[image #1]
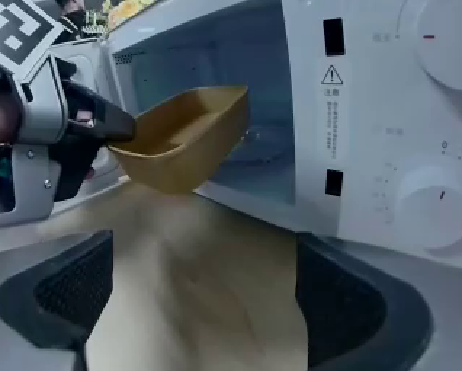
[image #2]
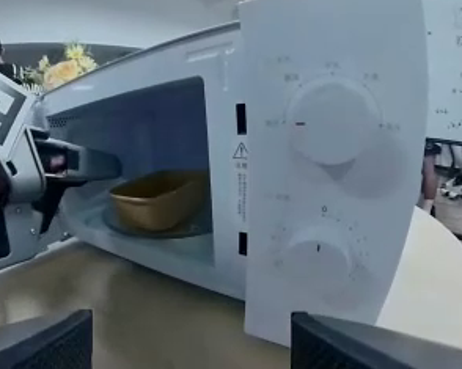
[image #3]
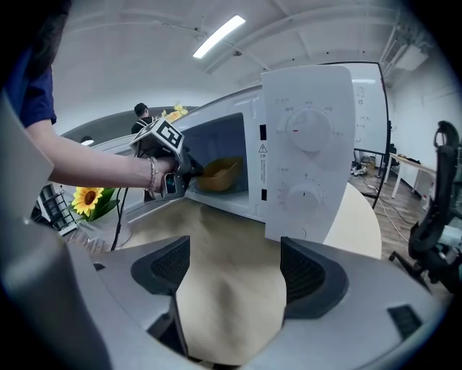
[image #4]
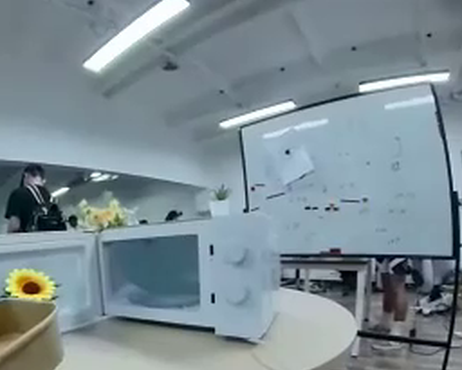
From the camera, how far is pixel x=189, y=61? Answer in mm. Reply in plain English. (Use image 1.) Somewhere near 401 mm.
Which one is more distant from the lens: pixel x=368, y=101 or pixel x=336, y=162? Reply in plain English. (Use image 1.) pixel x=336, y=162
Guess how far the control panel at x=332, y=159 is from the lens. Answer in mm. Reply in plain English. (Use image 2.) About 110 mm from the camera.
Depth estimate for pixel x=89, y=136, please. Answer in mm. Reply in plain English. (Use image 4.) I'd estimate 3657 mm.
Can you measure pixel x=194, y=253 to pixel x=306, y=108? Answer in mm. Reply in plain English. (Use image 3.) Around 267 mm, point to point.
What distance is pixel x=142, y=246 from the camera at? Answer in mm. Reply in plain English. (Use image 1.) Roughly 247 mm.
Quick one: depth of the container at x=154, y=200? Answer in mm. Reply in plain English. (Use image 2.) The camera is 275 mm from the container at x=154, y=200.
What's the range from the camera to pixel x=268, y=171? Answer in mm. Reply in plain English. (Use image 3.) Its depth is about 135 mm.
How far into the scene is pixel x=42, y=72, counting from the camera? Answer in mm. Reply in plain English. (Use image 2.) It's 365 mm away.
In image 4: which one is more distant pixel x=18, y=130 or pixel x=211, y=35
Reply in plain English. pixel x=211, y=35
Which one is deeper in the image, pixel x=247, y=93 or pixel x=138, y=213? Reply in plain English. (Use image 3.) Pixel x=138, y=213 is further.
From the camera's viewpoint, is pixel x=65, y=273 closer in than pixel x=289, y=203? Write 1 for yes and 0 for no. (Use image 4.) 1
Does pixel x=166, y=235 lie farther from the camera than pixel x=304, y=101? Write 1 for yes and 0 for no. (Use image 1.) 1
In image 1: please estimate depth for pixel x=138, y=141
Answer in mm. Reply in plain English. Pixel x=138, y=141 sits about 228 mm away.
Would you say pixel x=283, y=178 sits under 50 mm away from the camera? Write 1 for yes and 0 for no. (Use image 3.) 0
